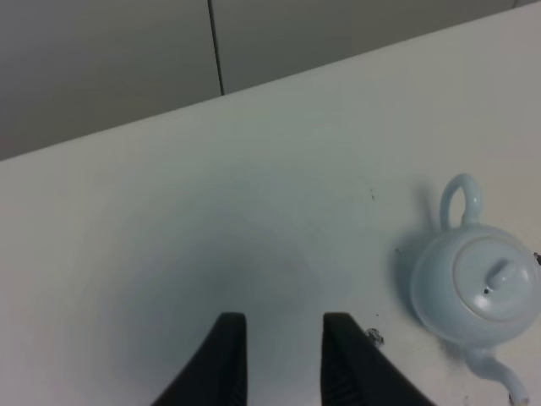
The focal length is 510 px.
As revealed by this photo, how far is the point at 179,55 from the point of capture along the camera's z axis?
1.727ft

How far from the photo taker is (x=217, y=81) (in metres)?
0.583

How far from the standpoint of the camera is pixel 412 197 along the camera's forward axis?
37.9 centimetres

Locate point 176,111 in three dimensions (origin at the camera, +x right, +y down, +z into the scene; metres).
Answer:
(-0.071, -0.067, 0.390)

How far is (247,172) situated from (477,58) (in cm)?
21.2

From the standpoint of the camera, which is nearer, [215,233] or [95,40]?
[215,233]

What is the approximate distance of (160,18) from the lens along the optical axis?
0.478 metres

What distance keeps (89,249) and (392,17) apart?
0.438 metres

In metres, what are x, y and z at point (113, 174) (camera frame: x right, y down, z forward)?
(-0.111, -0.018, 0.369)

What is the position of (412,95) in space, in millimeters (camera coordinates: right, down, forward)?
(112, -83, 406)

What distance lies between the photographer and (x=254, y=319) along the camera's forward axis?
13.53 inches

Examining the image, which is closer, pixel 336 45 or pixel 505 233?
pixel 505 233

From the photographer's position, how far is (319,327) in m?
0.345

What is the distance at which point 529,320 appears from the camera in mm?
280

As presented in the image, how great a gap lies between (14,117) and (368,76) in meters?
0.351

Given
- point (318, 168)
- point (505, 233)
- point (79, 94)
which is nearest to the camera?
point (505, 233)

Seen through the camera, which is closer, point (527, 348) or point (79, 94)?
point (527, 348)

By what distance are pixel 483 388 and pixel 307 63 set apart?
40.9 centimetres

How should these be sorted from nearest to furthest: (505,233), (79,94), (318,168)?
(505,233)
(318,168)
(79,94)

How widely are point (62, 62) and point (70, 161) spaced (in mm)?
157

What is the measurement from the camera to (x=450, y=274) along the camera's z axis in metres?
0.288

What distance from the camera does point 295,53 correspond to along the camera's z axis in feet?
1.941

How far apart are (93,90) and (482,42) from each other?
367 mm
